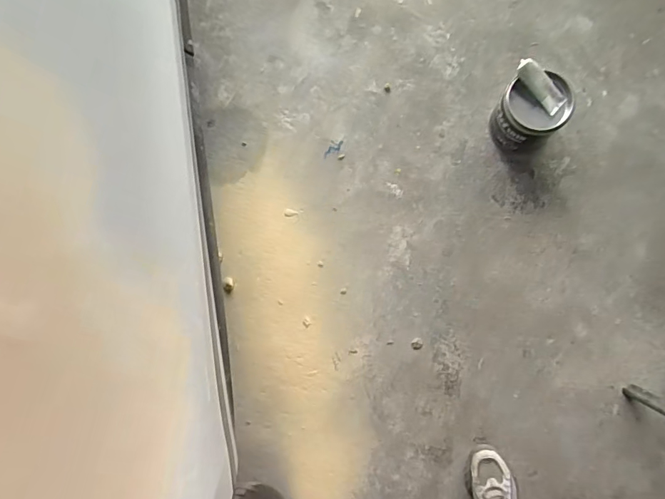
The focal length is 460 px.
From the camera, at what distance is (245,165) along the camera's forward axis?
127.6 centimetres

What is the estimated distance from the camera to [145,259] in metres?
0.595

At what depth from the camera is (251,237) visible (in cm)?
125.4

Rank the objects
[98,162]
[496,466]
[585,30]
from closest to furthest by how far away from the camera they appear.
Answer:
1. [98,162]
2. [496,466]
3. [585,30]

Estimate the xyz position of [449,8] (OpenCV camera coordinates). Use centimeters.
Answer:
(31.5, -64.5, 124.4)

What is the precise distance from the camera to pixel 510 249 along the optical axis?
1.192 metres

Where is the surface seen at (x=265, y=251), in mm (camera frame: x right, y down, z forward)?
(-181, 5, 1247)

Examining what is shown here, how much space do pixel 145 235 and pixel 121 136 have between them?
12.9 cm

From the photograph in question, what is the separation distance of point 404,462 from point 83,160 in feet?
3.362

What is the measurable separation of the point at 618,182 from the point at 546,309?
14.86 inches

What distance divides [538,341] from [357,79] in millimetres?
836

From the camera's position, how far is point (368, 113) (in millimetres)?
1252

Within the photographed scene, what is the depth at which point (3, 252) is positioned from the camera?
36.7 centimetres

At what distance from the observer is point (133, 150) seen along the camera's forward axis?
61.0cm

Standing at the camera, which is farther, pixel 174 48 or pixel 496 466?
pixel 496 466

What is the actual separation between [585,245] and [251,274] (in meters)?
0.862

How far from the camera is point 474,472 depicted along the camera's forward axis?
112.3cm

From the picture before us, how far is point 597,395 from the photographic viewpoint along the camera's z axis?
1.169m

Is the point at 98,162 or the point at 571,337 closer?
the point at 98,162

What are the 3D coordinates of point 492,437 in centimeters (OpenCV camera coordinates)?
(40.3, 47.3, 116.9)

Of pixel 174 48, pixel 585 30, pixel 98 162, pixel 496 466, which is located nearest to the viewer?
pixel 98 162

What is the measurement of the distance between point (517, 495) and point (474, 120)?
37.85 inches
